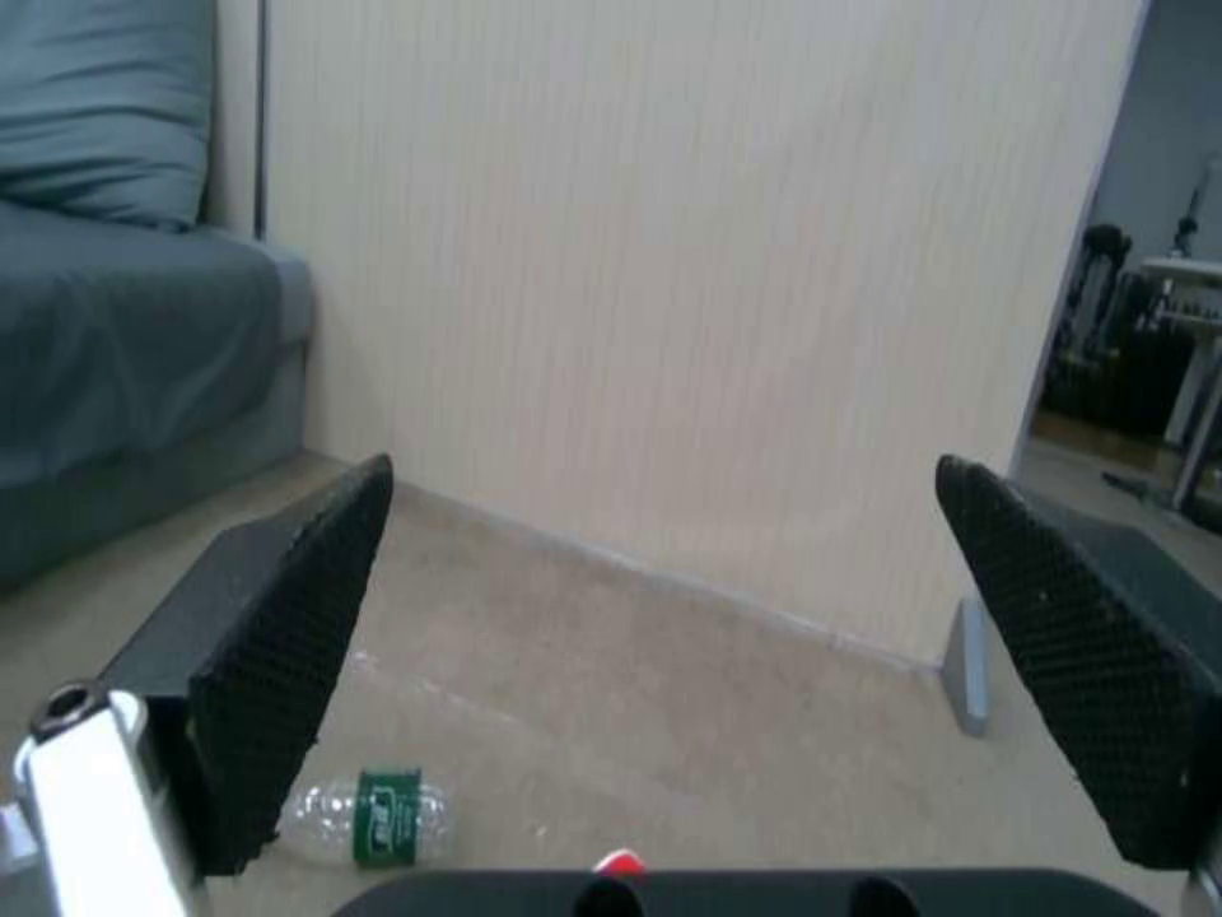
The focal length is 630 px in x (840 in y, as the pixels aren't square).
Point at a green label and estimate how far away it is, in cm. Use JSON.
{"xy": [388, 797], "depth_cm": 54.6}
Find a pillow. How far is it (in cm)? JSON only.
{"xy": [103, 78], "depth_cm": 98.0}
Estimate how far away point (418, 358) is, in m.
1.170
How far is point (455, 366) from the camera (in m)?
1.159
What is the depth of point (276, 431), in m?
1.174
